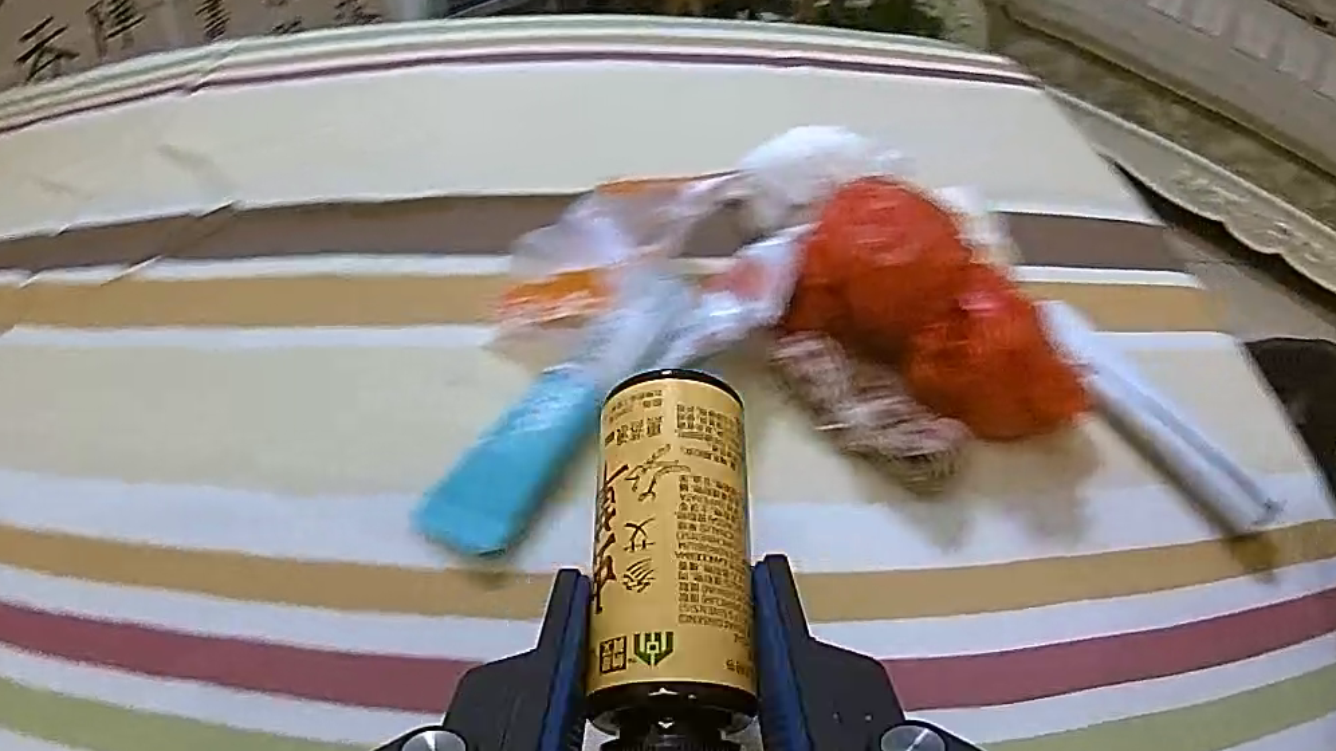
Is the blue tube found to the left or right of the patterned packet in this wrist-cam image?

left

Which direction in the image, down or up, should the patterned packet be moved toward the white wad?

up

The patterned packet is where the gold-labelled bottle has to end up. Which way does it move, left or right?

right

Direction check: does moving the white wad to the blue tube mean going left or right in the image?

left

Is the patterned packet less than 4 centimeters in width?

Yes.

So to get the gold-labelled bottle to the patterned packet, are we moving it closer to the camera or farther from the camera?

farther

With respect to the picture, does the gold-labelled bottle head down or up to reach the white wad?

up

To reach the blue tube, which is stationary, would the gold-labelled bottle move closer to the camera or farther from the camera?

farther

